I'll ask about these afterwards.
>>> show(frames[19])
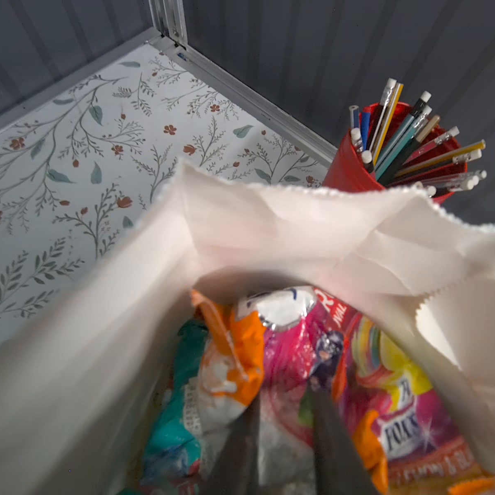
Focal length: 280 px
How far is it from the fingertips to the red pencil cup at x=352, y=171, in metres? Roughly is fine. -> approximately 0.18m
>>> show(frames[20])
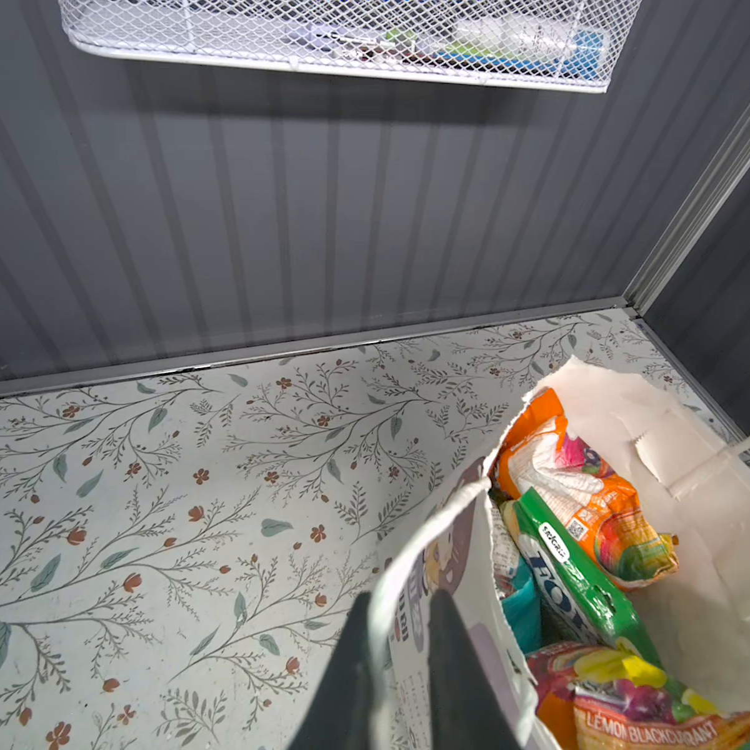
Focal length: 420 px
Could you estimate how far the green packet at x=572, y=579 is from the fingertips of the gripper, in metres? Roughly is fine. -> approximately 0.22m
